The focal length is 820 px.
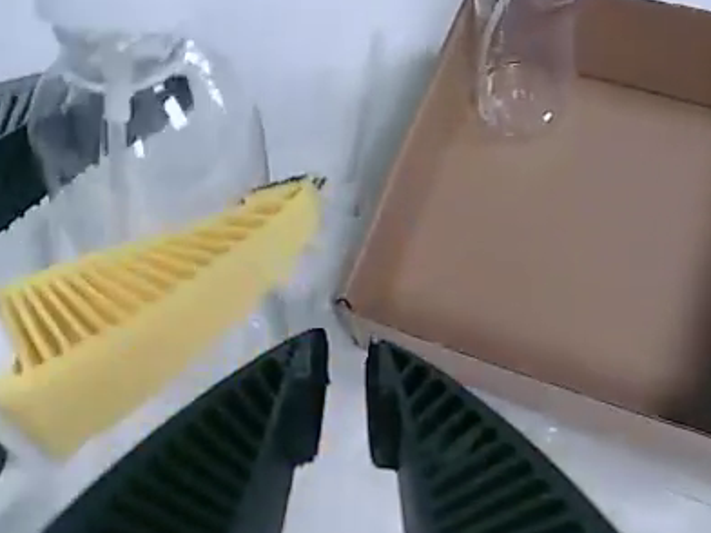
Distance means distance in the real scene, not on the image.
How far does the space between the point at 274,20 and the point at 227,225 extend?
0.961ft

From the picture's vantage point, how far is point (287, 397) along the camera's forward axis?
0.118 m

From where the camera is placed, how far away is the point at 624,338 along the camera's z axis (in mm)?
322

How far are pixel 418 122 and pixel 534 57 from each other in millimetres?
57

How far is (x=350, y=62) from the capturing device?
0.402m

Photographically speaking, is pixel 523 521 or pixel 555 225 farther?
pixel 555 225

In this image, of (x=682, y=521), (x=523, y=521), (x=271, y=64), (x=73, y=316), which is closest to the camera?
(x=523, y=521)

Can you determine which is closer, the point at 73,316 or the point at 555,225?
the point at 73,316

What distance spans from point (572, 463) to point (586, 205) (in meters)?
0.109

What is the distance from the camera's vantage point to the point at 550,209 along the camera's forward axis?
0.350 meters

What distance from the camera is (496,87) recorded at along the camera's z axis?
0.345m

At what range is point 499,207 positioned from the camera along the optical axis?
35.4cm

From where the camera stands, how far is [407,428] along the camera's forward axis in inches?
4.43

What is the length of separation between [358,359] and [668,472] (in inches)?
4.82

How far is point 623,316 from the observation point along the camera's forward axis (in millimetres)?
326

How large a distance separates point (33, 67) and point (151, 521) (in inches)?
15.17

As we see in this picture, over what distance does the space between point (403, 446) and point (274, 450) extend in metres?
0.018

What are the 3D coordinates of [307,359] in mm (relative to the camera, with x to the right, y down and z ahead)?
(-7, 14, 126)

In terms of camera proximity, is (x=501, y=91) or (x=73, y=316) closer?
(x=73, y=316)

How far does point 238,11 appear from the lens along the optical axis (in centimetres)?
42.7

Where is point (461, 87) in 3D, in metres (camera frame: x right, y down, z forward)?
(0.046, -0.077, 0.354)

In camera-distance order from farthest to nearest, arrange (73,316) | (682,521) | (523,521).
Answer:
(682,521)
(73,316)
(523,521)

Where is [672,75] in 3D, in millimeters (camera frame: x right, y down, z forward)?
(133, -80, 346)
